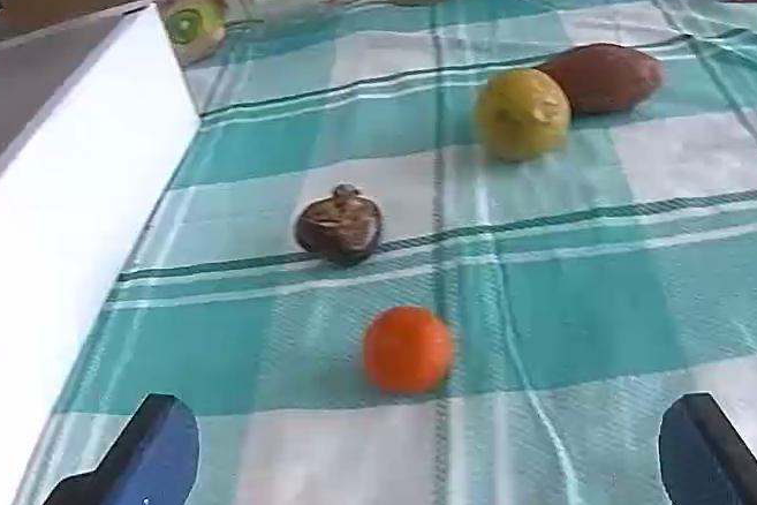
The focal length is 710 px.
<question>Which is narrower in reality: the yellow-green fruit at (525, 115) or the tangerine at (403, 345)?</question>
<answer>tangerine</answer>
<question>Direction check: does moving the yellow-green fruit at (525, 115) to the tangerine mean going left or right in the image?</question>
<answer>left</answer>
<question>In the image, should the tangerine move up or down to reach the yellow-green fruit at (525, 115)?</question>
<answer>up</answer>
